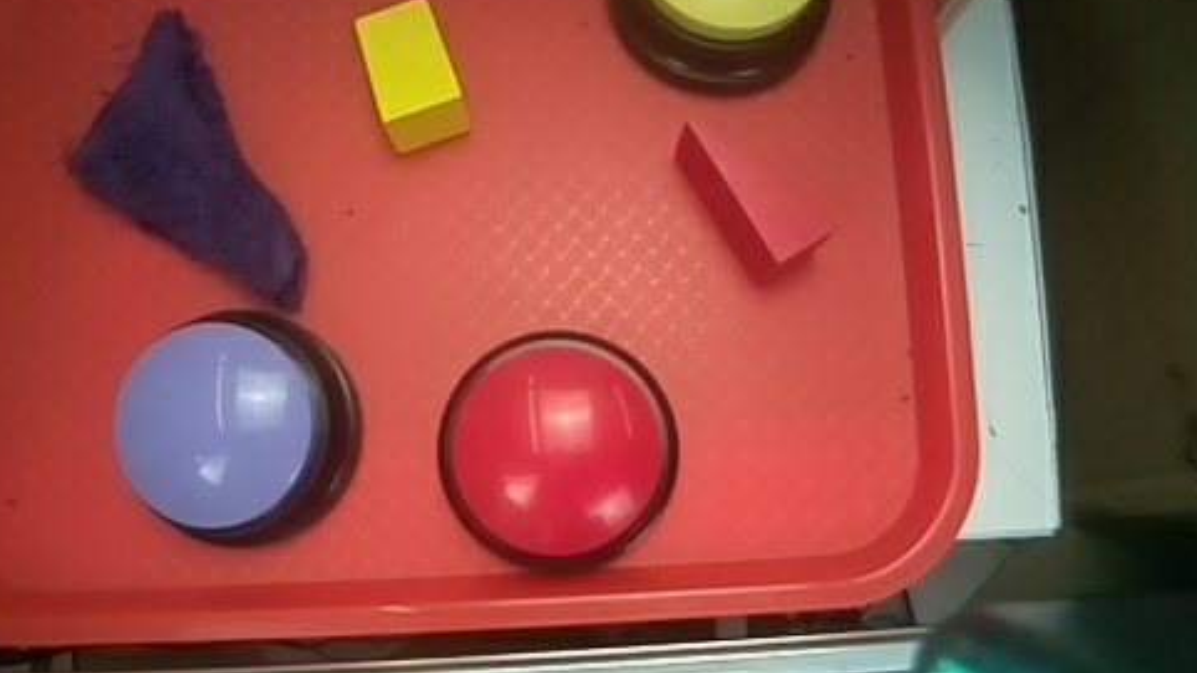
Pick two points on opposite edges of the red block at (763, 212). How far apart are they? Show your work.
Actual size ≈ 6.0 cm
Endpoints: (701, 127), (798, 260)
Size in pixels = √((798 − 701)² + (260 − 127)²) = 165 px
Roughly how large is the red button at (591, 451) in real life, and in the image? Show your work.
Actual size ≈ 8.5 cm
Endpoints: (440, 451), (676, 451)
Size in pixels = 676 − 440 = 236 px
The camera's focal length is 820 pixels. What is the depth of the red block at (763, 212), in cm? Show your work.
Depth = focal length × actual size / size in pixels = 820 × 6.0 / 165 = 29.8 cm
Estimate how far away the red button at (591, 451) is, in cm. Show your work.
Depth = focal length × actual size / size in pixels = 820 × 8.5 / 236 = 29.5 cm
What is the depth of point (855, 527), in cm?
31.5
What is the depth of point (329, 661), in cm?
30.4
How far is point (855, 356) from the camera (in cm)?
31.9
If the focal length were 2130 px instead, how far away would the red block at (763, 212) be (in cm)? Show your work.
Depth = focal length × actual size / size in pixels = 2130 × 6.0 / 165 = 77.5 cm
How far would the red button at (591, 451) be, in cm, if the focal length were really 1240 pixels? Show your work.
Depth = focal length × actual size / size in pixels = 1240 × 8.5 / 236 = 44.7 cm
